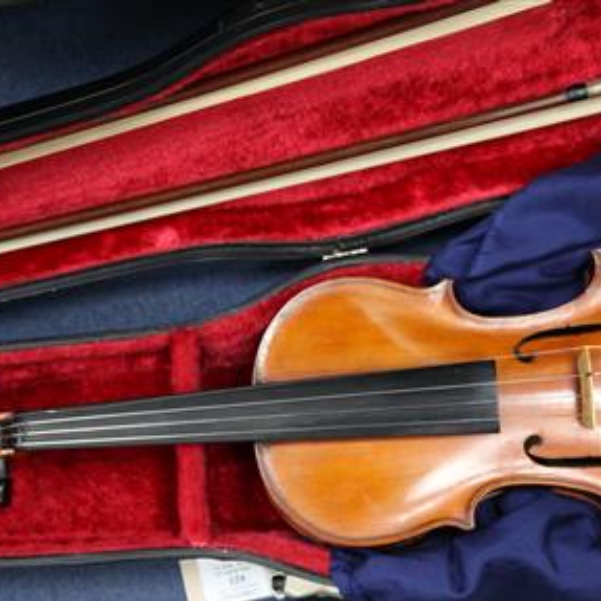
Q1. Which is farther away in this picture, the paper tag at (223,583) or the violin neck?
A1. The paper tag.

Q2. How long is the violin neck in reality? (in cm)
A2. 27.4 centimetres.

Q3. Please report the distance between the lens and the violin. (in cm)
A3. 78.4 centimetres.

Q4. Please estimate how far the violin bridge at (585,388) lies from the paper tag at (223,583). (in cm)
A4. 31.1 centimetres.

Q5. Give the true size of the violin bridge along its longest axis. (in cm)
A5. 4.5 centimetres.

